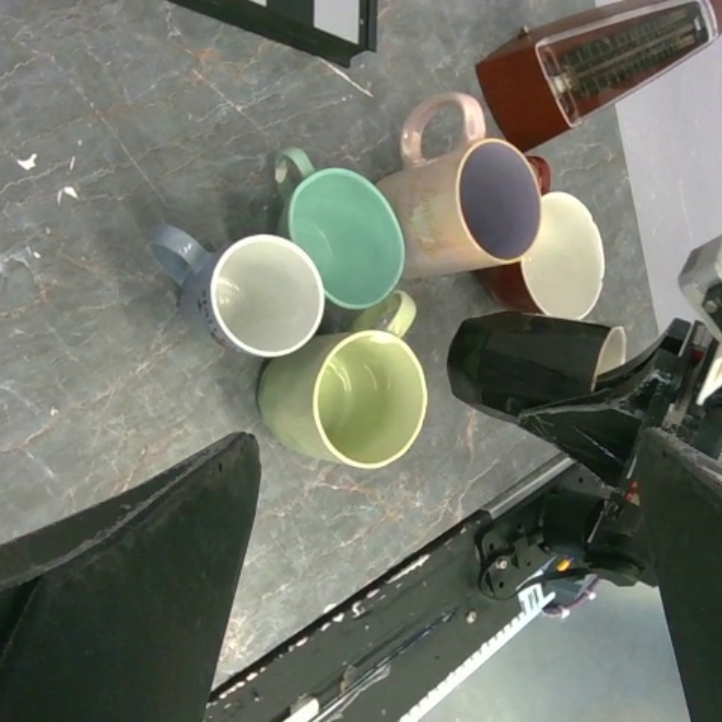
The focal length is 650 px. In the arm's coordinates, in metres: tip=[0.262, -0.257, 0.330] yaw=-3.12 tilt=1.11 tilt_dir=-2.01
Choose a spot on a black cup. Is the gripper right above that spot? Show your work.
Black cup: at (530, 360)
Going straight down, the gripper lands at: (97, 416)
Gap right in the image ≈ 0.224 m
Gap up in the image ≈ 0.034 m
Image right, in the arm's axes = (cos(yaw), sin(yaw)) = (cos(-3.12), sin(-3.12)) = (-1.000, -0.022)
Image up, in the arm's axes = (-sin(yaw), cos(yaw)) = (0.022, -1.000)
Move = gap right × image right + gap up × image up = 0.224 × (-1.000, -0.022) + 0.034 × (0.022, -1.000) = (-0.223, -0.039) m
Target = tip + move = (0.262, -0.257) + (-0.223, -0.039) = (0.039, -0.296) m
Length of the move = √((-0.223)² + (-0.039)²) = 0.226 m
Lined up (within 0.02 m)? 0.226 ≥ 0.02, so no
